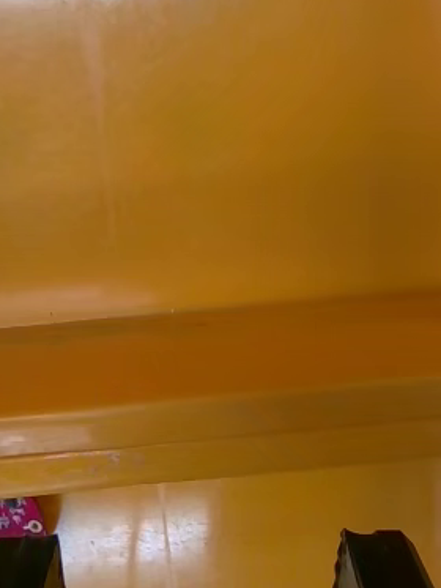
I'd like to know which is nearer the camera: the spot at pixel (147,554) or the spot at pixel (402,275).
A) the spot at pixel (147,554) B) the spot at pixel (402,275)
Answer: B
How far is the spot at pixel (196,462) from the spot at pixel (318,241)?
A) 181 millimetres B) 328 millimetres C) 99 millimetres D) 55 millimetres
Answer: C
Length of the straight line joining the spot at pixel (147,554) and the spot at pixel (230,552)?
A) 39 millimetres B) 11 millimetres C) 6 millimetres D) 21 millimetres
Answer: A
I wonder if the spot at pixel (230,552) is further away from the camera than the spot at pixel (318,241).
A) Yes B) No
Answer: A
Can you see whether the spot at pixel (383,424) or the spot at pixel (271,208) is farther from the camera?
A) the spot at pixel (271,208) B) the spot at pixel (383,424)
Answer: A
